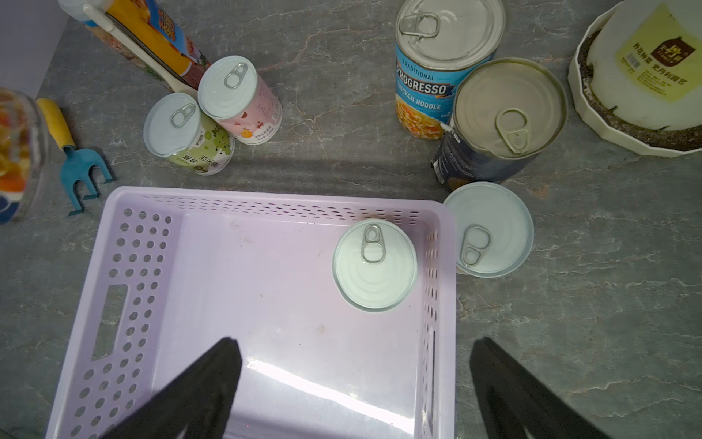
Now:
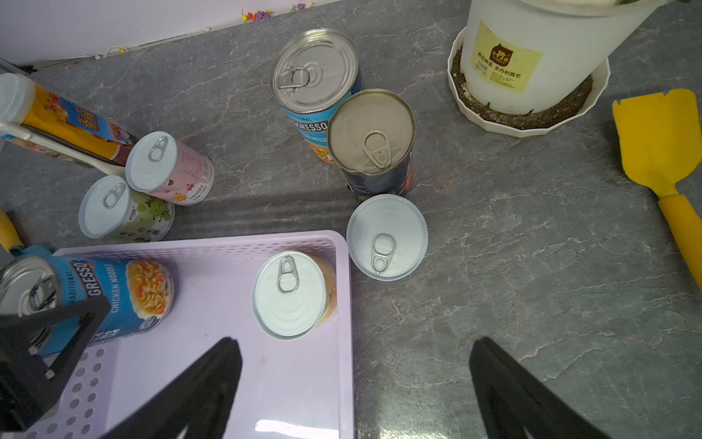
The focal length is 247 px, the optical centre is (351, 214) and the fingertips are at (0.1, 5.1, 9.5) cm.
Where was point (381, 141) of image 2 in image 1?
[521, 122]
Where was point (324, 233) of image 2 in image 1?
[430, 209]
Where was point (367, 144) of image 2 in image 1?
[503, 121]
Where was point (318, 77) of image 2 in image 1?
[450, 31]
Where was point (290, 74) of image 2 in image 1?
[417, 20]
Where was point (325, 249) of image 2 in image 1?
[414, 226]
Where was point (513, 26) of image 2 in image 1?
out of view
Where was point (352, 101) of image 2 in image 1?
[492, 67]
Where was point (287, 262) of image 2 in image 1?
[373, 230]
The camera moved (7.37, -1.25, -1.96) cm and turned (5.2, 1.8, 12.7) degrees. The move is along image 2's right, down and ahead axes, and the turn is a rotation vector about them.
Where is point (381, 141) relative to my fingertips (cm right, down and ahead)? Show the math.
Match in image 1: (521, 122)
Lens distortion: small
With the camera's turn undone = (521, 122) rotated by (-5.2, -1.8, -12.7) degrees = (484, 116)
Disparity in x = 484 - 381 = 103 px
Pixels from centre = 484 - 351 = 133 px
Depth = (focal length * move right - pixels from centre * move ahead) / disparity = (247 * 7.37 - 133 * (-1.96)) / 103 = (1820.39 - (-260.68)) / 103 = 2081.07 / 103 = 20.2 cm
Right of the camera: about 2.5 cm
Down from the camera: about -5.5 cm
From the fingertips = (right, down, depth) - fingertips = (2.5, -5.5, 20.2) - (0.1, 5.1, 9.5) = (2.4, -10.6, 10.7) cm
Would the fingertips close on that exact spot? no
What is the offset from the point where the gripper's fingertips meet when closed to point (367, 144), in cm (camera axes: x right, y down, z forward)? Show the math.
Match in image 1: (503, 121)
Lens distortion: small
With the camera's turn undone = (503, 121) rotated by (-5.2, -1.8, -12.7) degrees = (467, 119)
Disparity in x = 467 - 367 = 100 px
Pixels from centre = 467 - 351 = 116 px
Depth = (focal length * move right - pixels from centre * move ahead) / disparity = (247 * 7.37 - 116 * (-1.96)) / 100 = (1820.39 - (-227.36)) / 100 = 2047.75 / 100 = 20.5 cm
Right of the camera: about 1.3 cm
Down from the camera: about -5.4 cm
From the fingertips = (right, down, depth) - fingertips = (1.3, -5.4, 20.5) - (0.1, 5.1, 9.5) = (1.2, -10.5, 11.0) cm
Would the fingertips close on that exact spot? no
